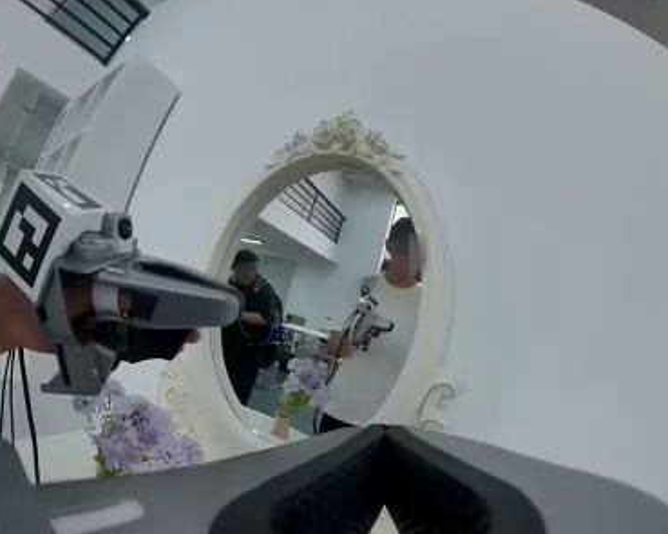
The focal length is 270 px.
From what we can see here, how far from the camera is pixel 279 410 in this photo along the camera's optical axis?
1.658 feet

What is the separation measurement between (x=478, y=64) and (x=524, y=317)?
1.745 ft

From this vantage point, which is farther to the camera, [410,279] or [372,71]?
[372,71]

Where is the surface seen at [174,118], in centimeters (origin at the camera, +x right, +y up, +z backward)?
(-59.8, 54.8, -92.1)

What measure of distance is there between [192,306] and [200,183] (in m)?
0.630

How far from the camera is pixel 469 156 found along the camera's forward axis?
1.404 ft

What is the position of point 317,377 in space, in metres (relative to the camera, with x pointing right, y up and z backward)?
(-0.035, -0.206, -0.491)

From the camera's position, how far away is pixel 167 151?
34.22 inches

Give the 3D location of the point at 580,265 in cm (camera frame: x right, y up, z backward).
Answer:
(37.9, 1.2, -32.4)

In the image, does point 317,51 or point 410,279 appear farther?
point 317,51

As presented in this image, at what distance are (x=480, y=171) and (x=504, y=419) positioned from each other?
1.339 ft

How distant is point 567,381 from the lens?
29.4cm

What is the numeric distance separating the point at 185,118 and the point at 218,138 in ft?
0.949

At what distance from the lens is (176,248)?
0.695 m

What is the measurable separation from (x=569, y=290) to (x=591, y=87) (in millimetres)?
456

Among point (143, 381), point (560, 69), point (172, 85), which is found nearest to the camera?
point (560, 69)

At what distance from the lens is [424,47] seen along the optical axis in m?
0.529

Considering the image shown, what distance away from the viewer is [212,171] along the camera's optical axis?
69.7cm

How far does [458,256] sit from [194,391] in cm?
60.0

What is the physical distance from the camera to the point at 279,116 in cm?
63.6

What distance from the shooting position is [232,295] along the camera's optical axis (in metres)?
0.213

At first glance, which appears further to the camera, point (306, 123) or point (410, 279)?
point (306, 123)

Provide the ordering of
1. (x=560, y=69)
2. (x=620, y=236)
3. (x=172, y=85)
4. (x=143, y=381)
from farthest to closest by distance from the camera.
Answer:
(x=172, y=85), (x=143, y=381), (x=560, y=69), (x=620, y=236)
